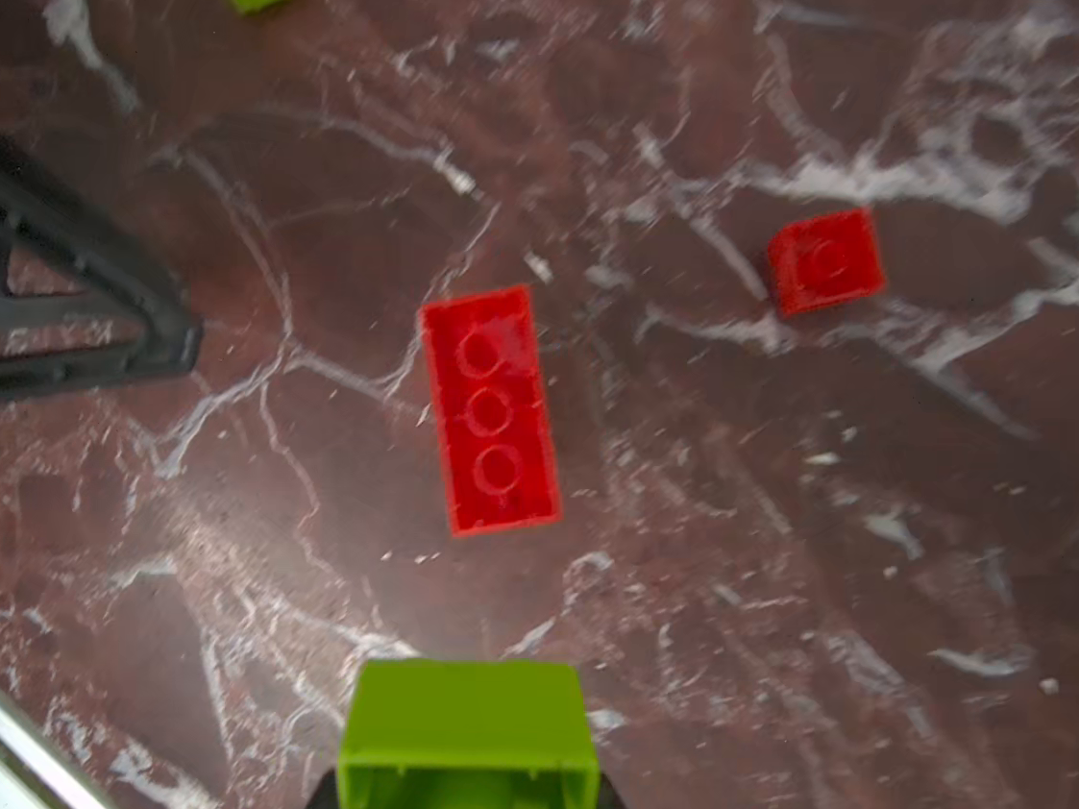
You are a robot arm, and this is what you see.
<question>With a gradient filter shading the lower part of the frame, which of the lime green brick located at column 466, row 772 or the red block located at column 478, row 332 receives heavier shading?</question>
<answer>The lime green brick.</answer>
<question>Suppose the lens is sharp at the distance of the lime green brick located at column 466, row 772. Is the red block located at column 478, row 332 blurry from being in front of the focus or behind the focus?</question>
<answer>Behind the focus.</answer>
